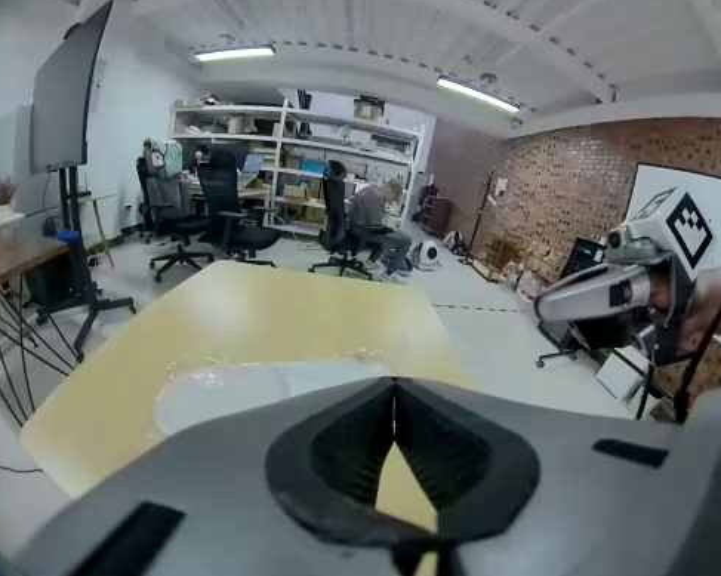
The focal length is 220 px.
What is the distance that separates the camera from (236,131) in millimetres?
2845

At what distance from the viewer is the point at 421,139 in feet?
8.713

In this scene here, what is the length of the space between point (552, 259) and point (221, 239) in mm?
3105

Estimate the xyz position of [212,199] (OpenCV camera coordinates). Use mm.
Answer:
(-1209, -687, 1587)

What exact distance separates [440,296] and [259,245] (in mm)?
1872

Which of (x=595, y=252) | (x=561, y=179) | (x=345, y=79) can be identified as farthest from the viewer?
(x=345, y=79)

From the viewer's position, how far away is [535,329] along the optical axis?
194.6 centimetres

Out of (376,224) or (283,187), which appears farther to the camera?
(283,187)

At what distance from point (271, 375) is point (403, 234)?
2193mm

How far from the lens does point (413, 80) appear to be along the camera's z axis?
2.458 metres

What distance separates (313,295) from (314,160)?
2.932 m

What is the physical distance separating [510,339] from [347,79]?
13.636 feet

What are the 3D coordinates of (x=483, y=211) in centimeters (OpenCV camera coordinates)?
(239.7, -151.3, 382.2)

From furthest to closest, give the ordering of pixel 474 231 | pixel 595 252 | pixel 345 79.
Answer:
pixel 474 231, pixel 345 79, pixel 595 252

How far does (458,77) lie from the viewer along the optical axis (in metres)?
2.294

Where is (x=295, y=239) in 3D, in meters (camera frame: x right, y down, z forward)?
(-1.004, -0.735, 3.346)

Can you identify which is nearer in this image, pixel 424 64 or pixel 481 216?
pixel 424 64

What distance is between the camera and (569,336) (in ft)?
4.799

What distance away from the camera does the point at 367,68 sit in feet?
7.897

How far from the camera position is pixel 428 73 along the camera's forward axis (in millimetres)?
2330

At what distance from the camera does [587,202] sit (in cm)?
164.5

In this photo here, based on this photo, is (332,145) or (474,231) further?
(474,231)

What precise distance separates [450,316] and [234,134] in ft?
12.943
